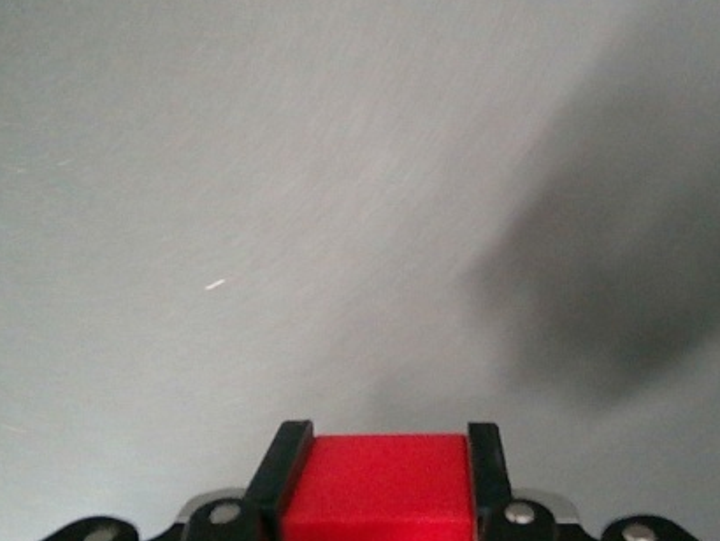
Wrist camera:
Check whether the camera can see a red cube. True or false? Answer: true
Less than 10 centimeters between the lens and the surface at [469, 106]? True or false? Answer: false
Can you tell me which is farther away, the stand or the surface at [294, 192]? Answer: not visible
